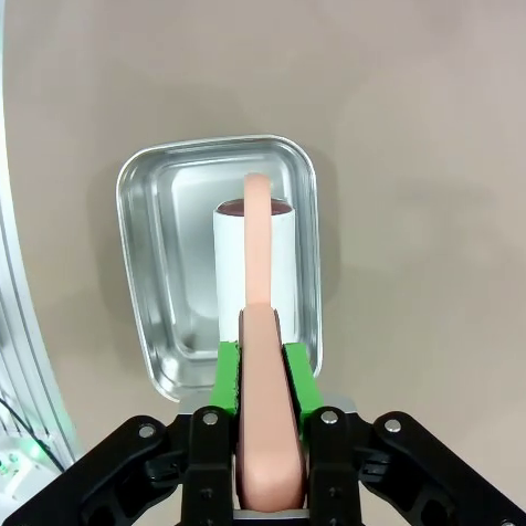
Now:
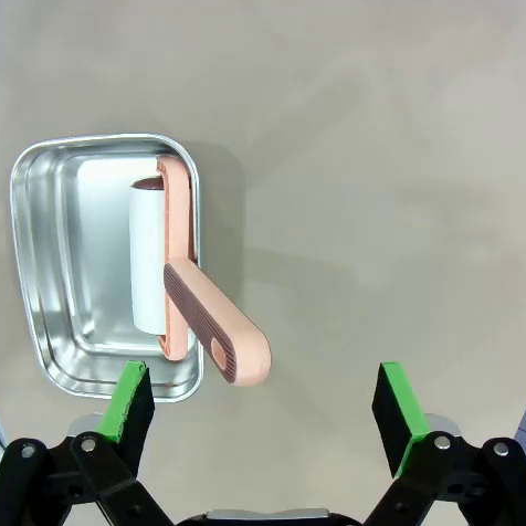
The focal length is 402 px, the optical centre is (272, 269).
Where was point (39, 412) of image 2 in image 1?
hidden
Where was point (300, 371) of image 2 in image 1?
[394, 356]
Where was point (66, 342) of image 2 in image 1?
[169, 351]
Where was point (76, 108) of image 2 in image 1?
[166, 119]
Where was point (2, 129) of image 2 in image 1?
[84, 144]
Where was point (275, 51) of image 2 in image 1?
[353, 59]
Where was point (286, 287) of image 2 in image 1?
[380, 276]
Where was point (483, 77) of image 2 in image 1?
[525, 73]
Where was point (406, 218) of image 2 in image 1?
[477, 203]
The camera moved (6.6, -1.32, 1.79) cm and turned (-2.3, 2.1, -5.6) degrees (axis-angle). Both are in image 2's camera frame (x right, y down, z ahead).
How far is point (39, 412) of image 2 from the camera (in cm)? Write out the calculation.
In image 1: hidden, so can't triangulate
Estimated depth: about 33.9 cm
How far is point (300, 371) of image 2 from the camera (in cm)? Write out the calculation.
In image 1: (394, 356)
Lens distortion: too large to triangulate
Estimated depth: about 33.5 cm
